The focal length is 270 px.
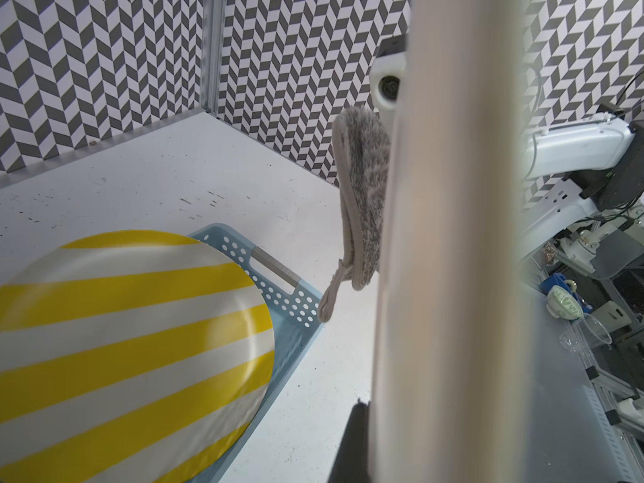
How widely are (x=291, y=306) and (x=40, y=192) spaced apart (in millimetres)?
404

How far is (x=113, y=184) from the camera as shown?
0.512m

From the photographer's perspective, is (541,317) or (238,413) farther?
(541,317)

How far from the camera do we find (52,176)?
0.487m

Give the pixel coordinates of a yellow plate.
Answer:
(111, 346)

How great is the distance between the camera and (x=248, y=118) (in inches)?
30.78

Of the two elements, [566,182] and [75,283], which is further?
[566,182]

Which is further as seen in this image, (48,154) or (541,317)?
(541,317)

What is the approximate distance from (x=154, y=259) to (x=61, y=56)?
358 millimetres

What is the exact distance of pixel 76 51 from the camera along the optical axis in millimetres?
477

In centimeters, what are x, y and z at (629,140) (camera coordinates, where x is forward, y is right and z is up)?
(31.0, 40.1, 12.5)

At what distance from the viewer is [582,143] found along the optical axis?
313 mm

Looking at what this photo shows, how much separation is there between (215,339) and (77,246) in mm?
158

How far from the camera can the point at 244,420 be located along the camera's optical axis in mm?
310

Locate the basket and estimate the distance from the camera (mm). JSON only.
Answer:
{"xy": [287, 292], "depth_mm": 426}

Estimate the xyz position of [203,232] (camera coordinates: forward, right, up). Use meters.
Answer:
(0.391, -0.157, 0.010)

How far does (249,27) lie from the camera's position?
668 mm

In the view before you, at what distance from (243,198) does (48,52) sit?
31.3 cm

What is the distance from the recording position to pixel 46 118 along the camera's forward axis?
0.477m
